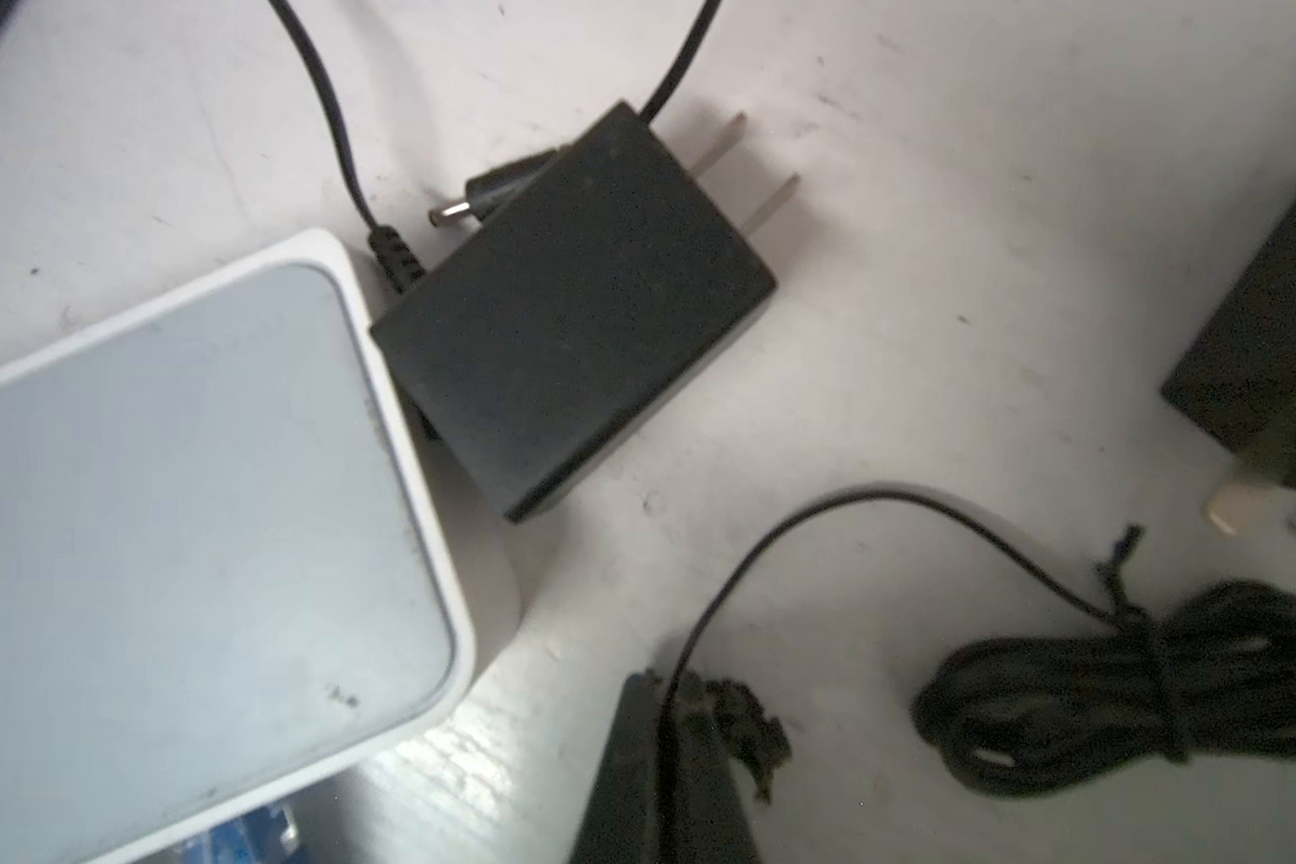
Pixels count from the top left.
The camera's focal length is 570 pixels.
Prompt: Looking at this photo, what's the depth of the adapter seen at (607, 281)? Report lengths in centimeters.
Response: ~8.0 centimeters

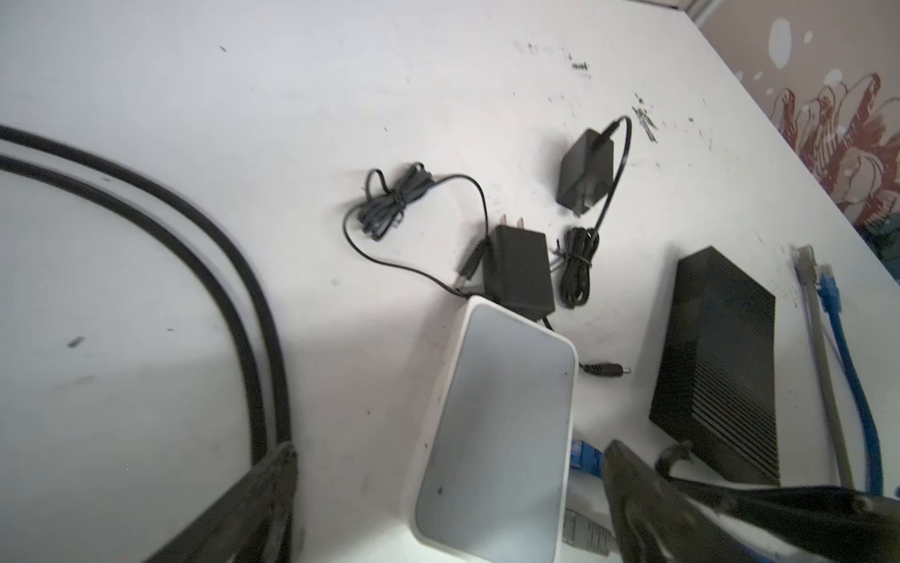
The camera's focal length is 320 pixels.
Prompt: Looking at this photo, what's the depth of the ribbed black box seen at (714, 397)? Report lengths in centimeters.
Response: ~19.0 centimeters

